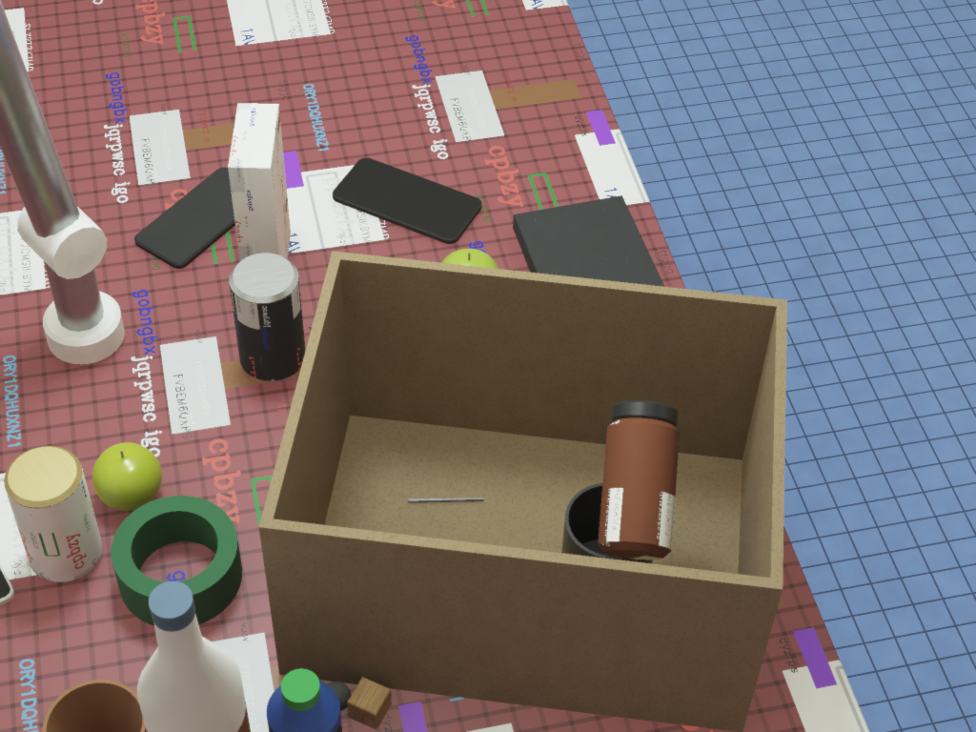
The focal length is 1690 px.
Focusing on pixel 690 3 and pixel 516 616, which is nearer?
pixel 516 616

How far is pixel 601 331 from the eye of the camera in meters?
1.508

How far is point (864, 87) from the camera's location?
3.089 m

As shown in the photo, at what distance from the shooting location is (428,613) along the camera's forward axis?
1354 mm

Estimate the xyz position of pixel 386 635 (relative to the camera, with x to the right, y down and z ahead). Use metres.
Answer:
(-0.083, 0.221, 1.388)

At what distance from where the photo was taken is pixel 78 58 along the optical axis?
78.49 inches

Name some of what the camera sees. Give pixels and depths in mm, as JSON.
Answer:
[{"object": "bottle", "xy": [303, 705], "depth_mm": 1309}, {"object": "phone", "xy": [407, 200], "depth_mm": 1836}]

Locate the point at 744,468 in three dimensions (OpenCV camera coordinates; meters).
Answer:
(0.241, 0.096, 1.584)

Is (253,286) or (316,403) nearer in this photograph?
(316,403)

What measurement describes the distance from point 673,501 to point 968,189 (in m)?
1.704

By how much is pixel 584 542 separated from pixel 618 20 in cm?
185.1

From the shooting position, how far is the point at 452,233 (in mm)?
1805

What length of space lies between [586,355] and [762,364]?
15.9 centimetres

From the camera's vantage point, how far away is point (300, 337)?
1.654 m

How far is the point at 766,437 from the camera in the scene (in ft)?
4.647

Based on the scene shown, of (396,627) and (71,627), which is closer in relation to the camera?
(396,627)

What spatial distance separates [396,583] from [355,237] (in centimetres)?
57.6

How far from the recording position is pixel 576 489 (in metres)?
1.593
